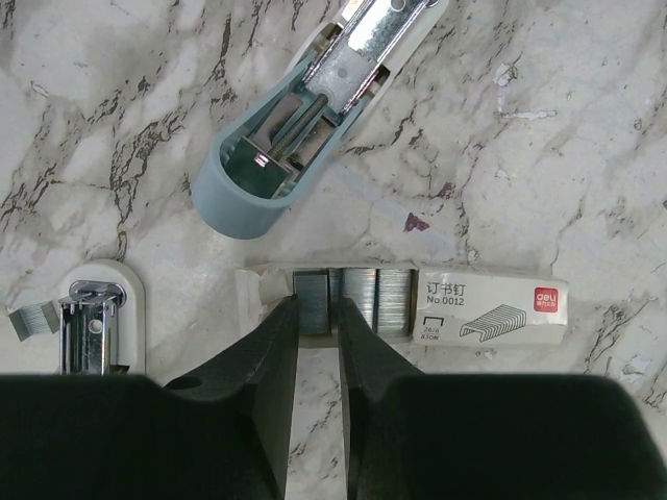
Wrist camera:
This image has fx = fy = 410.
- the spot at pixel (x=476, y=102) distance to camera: 14.8 centimetres.
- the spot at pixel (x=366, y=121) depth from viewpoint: 14.7 centimetres.
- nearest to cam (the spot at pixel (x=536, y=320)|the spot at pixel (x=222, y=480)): The spot at pixel (x=222, y=480).
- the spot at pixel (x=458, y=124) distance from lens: 15.0 centimetres.
